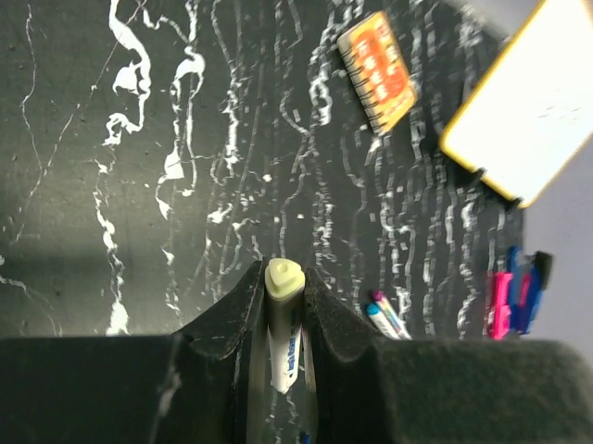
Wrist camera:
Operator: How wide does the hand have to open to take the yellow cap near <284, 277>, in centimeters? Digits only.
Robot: 1.3
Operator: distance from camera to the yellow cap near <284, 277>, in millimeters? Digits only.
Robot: 115
